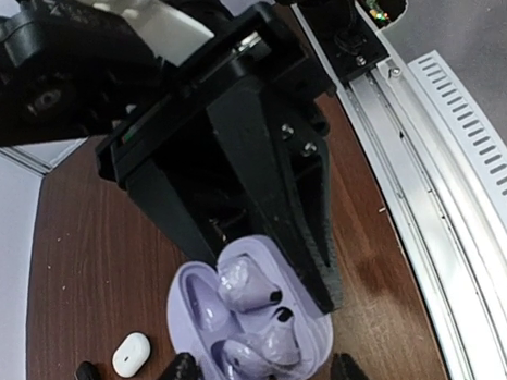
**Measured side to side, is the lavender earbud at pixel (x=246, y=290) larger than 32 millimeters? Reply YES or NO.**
NO

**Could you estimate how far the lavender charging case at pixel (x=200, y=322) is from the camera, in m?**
0.10 meters

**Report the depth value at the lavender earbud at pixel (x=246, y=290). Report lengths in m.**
0.10 meters

